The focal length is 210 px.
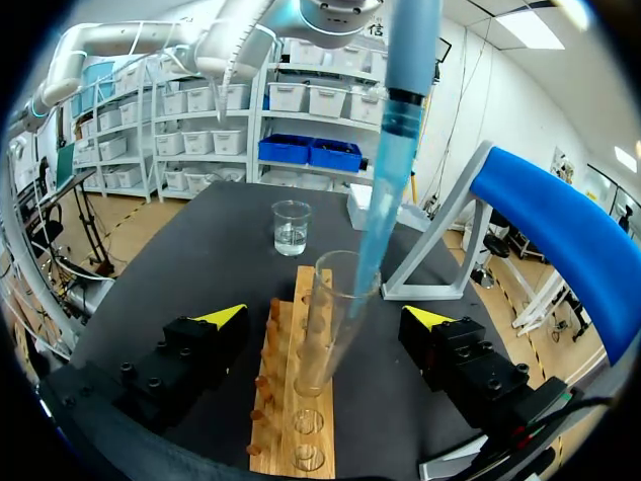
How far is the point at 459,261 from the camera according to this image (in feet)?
5.825

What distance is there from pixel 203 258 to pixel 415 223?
0.477m

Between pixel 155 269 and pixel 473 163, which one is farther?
pixel 155 269

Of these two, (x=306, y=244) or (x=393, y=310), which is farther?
(x=306, y=244)

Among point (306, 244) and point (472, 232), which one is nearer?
point (472, 232)

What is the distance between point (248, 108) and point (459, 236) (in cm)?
268.6

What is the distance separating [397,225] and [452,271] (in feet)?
0.628

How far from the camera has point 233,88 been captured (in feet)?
4.375

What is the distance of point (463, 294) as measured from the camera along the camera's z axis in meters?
0.343

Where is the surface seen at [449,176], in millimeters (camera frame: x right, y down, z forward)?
(1577, -776, 2201)

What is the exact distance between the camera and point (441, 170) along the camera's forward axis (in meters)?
2.143

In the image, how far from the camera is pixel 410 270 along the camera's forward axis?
0.955 feet

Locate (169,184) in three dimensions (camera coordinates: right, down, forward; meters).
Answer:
(-1.675, -0.597, 1.876)

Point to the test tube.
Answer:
[319,341]

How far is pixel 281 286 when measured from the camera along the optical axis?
1.062 feet

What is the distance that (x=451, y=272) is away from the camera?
15.77 inches

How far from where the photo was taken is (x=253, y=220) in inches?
18.44

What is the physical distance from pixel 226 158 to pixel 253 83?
70.4 cm
